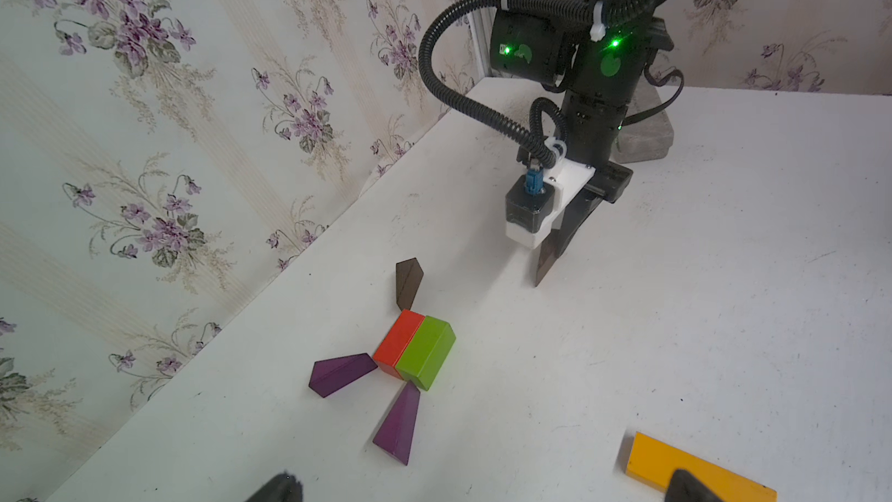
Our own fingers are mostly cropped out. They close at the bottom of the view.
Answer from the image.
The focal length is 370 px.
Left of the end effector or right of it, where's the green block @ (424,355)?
left

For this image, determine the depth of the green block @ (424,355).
35.7cm

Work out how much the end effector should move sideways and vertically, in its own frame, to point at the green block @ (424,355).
5.6cm left / 13.4cm down

